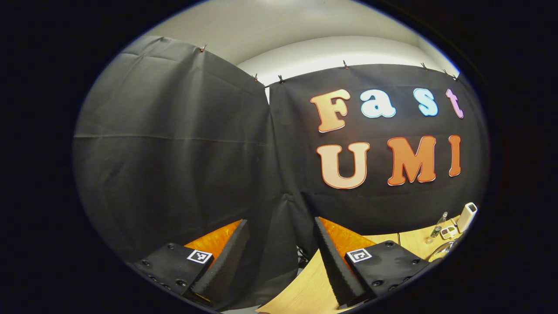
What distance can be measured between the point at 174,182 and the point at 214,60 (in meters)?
0.849

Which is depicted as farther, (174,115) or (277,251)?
(277,251)

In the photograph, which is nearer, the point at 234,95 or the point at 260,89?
the point at 234,95

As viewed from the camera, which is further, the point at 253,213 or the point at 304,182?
the point at 304,182

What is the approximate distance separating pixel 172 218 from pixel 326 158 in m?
0.918

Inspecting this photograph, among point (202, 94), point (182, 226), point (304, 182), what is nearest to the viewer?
point (182, 226)

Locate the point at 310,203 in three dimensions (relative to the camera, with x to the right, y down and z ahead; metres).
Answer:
(0.241, 0.386, 0.979)

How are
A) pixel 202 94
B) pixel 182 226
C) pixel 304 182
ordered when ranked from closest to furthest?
pixel 182 226 < pixel 202 94 < pixel 304 182

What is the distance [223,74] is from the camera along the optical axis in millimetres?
698

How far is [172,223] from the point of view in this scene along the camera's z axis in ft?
1.176

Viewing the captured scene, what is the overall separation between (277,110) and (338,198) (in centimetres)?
90.9

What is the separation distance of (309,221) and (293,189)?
0.338 metres

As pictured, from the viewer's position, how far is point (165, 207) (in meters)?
0.358

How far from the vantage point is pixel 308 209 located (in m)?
1.005

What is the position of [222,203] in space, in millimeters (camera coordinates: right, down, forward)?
(-263, 246, 586)

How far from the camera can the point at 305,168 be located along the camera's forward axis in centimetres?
99.3

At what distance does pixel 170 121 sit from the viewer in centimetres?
42.3

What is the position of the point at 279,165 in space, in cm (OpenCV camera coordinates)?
(1.2, 7.0, 105.8)

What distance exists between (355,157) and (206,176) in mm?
811

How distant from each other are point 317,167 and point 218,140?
657 millimetres

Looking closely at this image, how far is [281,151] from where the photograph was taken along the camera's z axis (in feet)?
3.493

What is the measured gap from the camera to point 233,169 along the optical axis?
69.6cm

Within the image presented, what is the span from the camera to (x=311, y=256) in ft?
3.215
